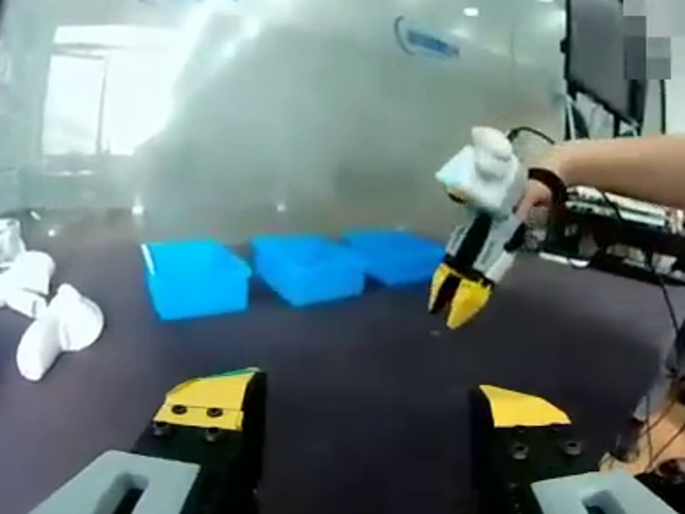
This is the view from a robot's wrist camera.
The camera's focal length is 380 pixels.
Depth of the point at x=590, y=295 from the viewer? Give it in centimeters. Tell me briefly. The camera is separated from the point at x=590, y=295 by 57.2 cm.
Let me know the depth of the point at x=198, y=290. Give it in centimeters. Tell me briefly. The distance from the camera to the point at x=198, y=290 is 40.8 cm.
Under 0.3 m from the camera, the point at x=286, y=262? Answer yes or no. No.
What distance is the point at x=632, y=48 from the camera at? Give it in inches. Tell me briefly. The point at x=632, y=48 sits 29.8 in from the camera.
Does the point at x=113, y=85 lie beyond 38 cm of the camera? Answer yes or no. Yes.
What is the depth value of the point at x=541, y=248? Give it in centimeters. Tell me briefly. The point at x=541, y=248 has a depth from the camera of 79.8 cm.
